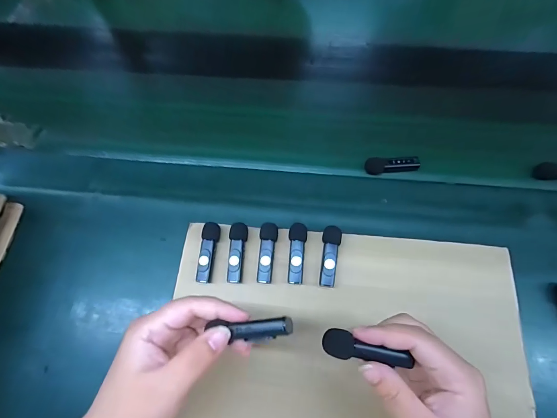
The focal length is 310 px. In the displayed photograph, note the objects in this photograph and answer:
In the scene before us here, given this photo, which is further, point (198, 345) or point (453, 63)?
point (453, 63)

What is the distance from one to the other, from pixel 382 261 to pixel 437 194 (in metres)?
0.110

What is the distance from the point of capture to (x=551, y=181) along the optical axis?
36.0 centimetres

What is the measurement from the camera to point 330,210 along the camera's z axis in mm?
352

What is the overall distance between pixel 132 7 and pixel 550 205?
2.586 ft

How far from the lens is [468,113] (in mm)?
476

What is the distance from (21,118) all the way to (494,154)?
0.658 m

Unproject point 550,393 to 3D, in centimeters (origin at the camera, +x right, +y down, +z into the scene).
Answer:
(25.3, 17.2, 28.6)

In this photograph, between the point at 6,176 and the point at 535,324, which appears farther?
the point at 6,176

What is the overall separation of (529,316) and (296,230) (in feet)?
0.809

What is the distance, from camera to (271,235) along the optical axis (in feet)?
1.099

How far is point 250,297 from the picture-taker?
1.060ft

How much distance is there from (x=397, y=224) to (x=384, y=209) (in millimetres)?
23

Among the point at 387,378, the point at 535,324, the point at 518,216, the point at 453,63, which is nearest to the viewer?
the point at 387,378

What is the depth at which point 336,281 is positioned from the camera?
0.329 m

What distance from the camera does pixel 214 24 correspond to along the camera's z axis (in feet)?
2.366

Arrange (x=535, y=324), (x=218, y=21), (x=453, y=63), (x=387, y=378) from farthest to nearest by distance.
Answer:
(x=218, y=21) > (x=453, y=63) > (x=535, y=324) > (x=387, y=378)

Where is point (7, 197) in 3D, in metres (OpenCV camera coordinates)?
(-0.313, -0.013, 0.354)

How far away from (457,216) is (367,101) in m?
0.236

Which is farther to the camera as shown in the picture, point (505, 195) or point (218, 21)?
point (218, 21)

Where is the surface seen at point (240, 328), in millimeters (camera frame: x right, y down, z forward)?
(-27, 82, 213)

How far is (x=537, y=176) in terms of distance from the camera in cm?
36.4

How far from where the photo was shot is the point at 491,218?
1.142 feet
